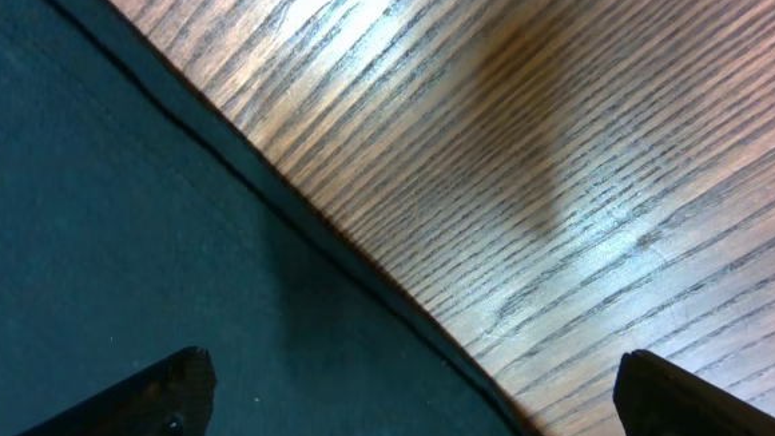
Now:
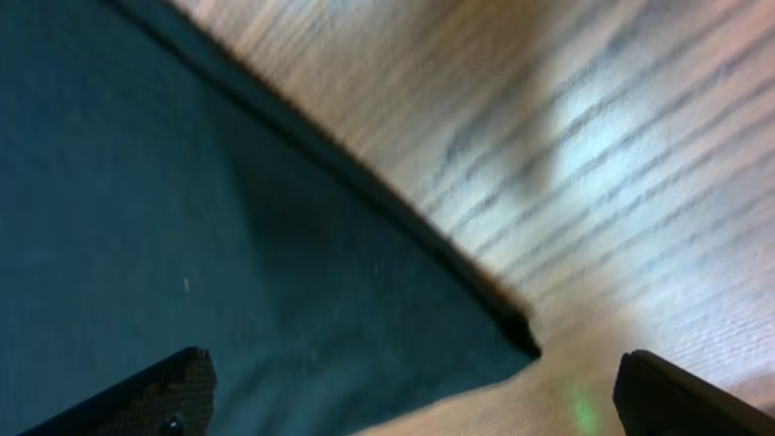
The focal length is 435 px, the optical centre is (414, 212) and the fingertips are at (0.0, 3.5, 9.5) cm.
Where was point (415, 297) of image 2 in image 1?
[460, 428]
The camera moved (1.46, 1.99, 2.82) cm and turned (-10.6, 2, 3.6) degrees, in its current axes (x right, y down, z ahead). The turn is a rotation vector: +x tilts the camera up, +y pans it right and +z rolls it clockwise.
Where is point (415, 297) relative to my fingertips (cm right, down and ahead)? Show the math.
Match in image 1: (460, 428)
Lens distortion: small
Without the rotation = (460, 428) rotated by (10.6, -2, -3.6) degrees = (452, 332)
Disparity in x = 452 - 415 = 37 px
Pixels from centre = 452 - 414 = 38 px
Depth = (focal length × move right - pixels from centre × move ahead) / disparity = (435 × 1.46 - 38 × 2.82) / 37 = (635.1 - 107.16) / 37 = 527.94 / 37 = 14.3 cm
Right of the camera = (x - centre x) × depth / focal length = (415 - 414) × 14.3 / 435 = 0.0 cm
Down from the camera = (y - centre y) × depth / focal length = (297 - 212) × 14.3 / 435 = 2.8 cm
From the fingertips = (right, down, depth) - fingertips = (0.0, 2.8, 14.3) - (0.0, 3.5, 9.5) = (0.0, -0.7, 4.8) cm
Between the fingers? no
